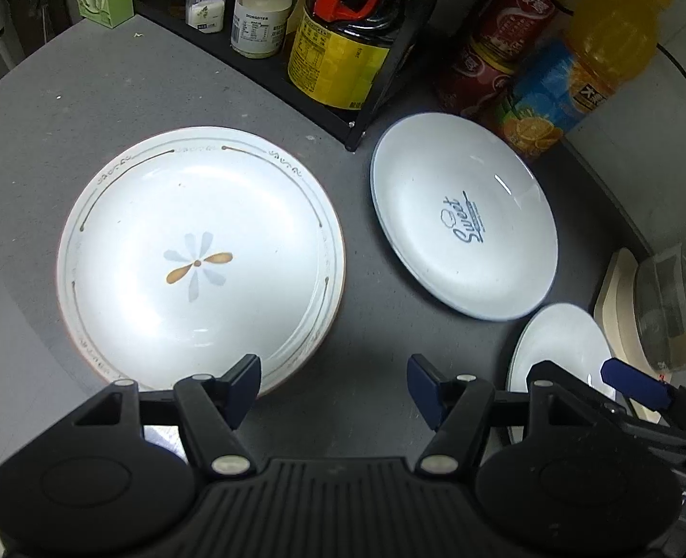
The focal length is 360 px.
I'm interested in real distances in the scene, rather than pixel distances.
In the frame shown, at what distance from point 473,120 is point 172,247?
13.18 inches

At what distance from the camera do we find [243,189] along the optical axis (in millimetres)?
256

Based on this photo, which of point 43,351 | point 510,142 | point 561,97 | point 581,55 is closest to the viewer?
point 43,351

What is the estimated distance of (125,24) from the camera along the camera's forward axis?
0.940ft

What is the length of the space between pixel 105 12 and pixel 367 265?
0.411 meters

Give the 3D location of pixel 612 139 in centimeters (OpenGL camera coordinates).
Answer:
(31.7, 16.4, -31.5)

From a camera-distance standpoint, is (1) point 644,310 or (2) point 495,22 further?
(1) point 644,310

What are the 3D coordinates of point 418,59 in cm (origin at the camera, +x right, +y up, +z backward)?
(7.3, 21.0, -29.7)

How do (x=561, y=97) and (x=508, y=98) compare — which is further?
(x=508, y=98)

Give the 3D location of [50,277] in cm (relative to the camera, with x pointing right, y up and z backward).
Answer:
(-21.9, 0.2, -20.7)

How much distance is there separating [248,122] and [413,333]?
226 millimetres

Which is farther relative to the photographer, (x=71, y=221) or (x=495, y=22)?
(x=495, y=22)

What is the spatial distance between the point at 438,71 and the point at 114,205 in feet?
1.157

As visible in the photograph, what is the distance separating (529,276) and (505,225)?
57 mm

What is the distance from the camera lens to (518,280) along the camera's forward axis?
29.6 centimetres

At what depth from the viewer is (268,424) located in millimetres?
227

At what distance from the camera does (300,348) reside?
22.0cm

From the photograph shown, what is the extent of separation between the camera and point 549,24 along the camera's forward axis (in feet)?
0.784

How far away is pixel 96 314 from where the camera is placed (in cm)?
19.6

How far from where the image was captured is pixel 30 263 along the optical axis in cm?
20.3

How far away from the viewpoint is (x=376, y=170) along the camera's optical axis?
0.877ft

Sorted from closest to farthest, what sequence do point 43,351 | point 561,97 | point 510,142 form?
point 43,351, point 561,97, point 510,142

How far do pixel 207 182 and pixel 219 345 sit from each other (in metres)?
0.119
